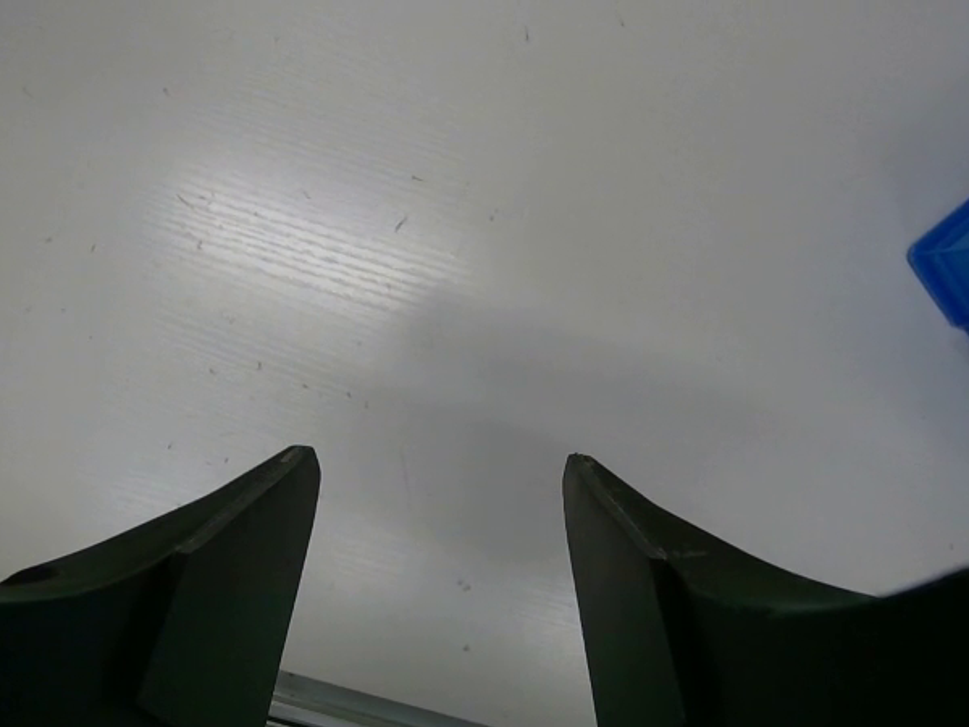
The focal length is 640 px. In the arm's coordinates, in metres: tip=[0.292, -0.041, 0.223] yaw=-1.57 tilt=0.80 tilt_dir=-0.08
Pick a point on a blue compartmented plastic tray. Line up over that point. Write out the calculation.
Blue compartmented plastic tray: pixel (943, 257)
Where the gripper would land: (419, 389)
Error right in the image ≈ 0.281 m
Error up in the image ≈ 0.076 m
Image right, in the arm's axes = (cos(yaw), sin(yaw)) = (cos(-1.57), sin(-1.57)) = (0.001, -1.000)
Image up, in the arm's axes = (-sin(yaw), cos(yaw)) = (1.000, 0.001)
Move = error right × image right + error up × image up = 0.281 × (0.001, -1.000) + 0.076 × (1.000, 0.001) = (0.076, -0.281) m
Goal = tip + move = (0.292, -0.041) + (0.076, -0.281) = (0.368, -0.322) m
Length of the move = √(0.076² + (-0.281)²) = 0.291 m
Lined up before moving (within 0.02 m)? 0.291 ≥ 0.02, so no
